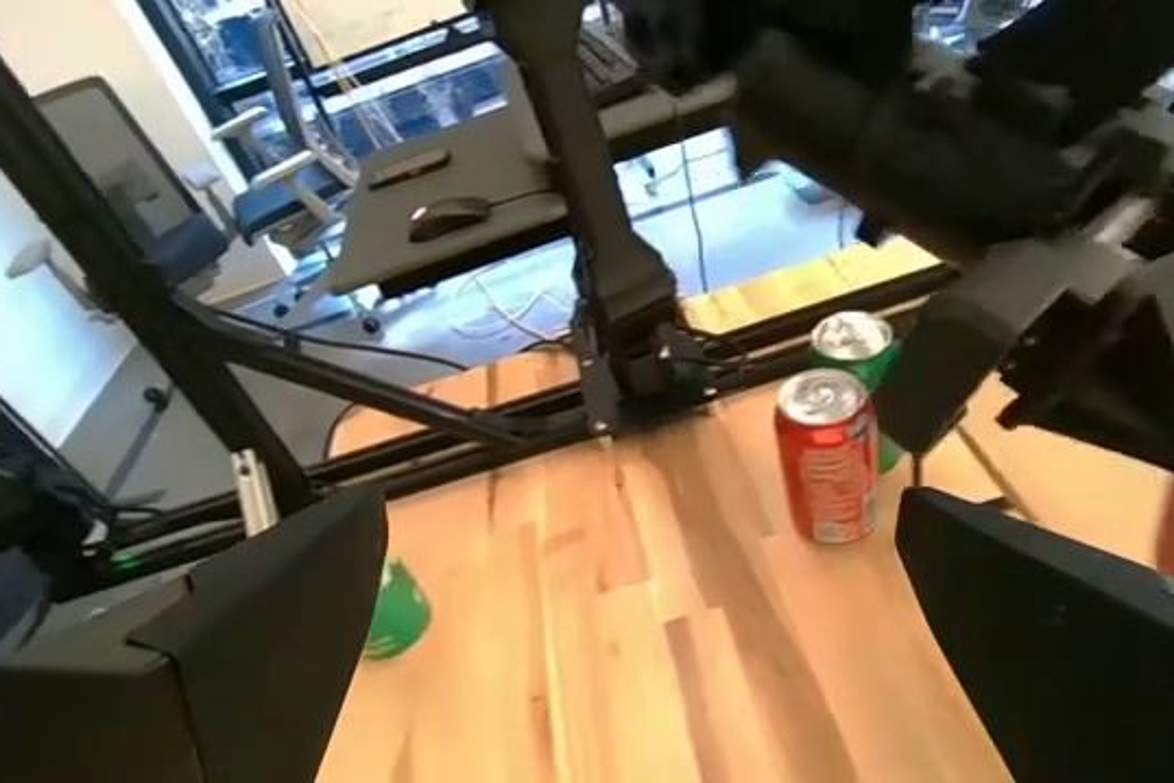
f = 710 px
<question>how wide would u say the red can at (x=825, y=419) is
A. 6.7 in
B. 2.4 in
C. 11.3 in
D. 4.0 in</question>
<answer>B. 2.4 in</answer>
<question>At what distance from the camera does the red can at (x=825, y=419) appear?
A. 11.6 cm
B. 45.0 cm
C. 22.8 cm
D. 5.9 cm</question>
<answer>B. 45.0 cm</answer>
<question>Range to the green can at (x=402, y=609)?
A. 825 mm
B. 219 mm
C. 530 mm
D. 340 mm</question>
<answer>C. 530 mm</answer>
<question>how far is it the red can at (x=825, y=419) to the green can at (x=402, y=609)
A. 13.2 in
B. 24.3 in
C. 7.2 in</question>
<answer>A. 13.2 in</answer>
